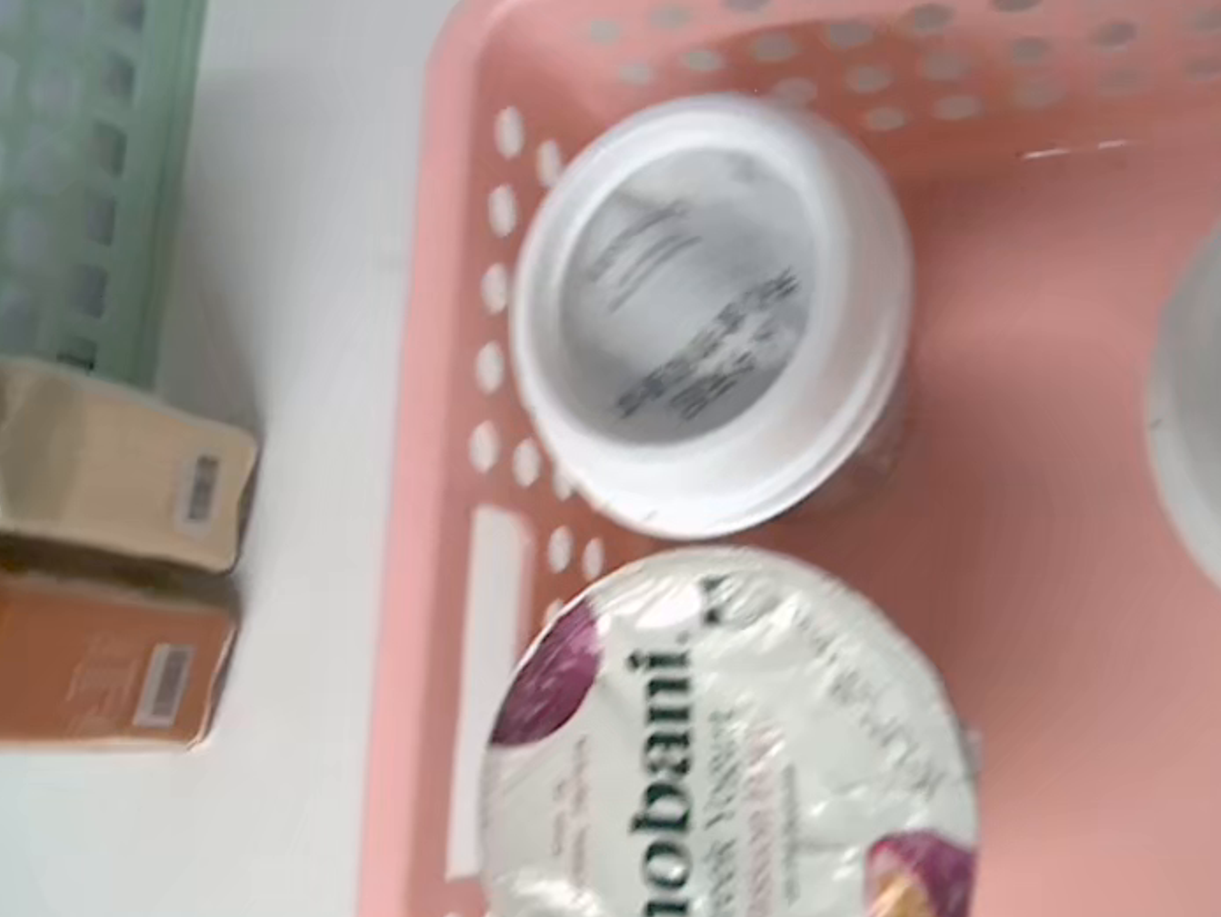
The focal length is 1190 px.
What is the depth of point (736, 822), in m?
0.211
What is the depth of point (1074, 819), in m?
0.233
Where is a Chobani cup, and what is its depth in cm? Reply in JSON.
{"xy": [729, 752], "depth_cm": 21.3}
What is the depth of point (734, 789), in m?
0.212
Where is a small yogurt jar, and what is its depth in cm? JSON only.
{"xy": [716, 245], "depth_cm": 20.3}
